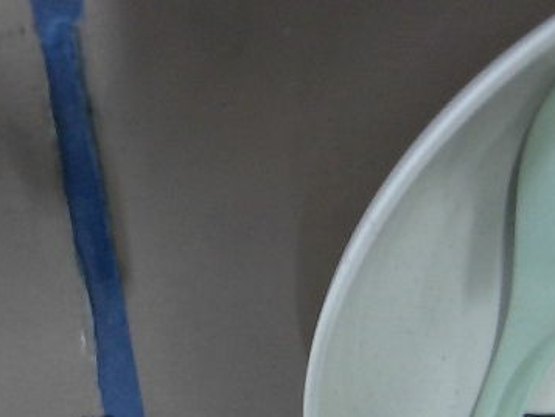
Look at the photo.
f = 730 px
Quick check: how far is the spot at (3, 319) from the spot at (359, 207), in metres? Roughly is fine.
It's about 0.09 metres.
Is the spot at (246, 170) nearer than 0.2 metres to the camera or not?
Yes
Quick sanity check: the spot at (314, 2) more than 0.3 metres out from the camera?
No
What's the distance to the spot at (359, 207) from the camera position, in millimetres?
About 176 millimetres.
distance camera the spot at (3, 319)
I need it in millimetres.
Its depth is about 171 millimetres.
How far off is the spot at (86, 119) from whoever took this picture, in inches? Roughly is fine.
The spot at (86, 119) sits about 6 inches away.
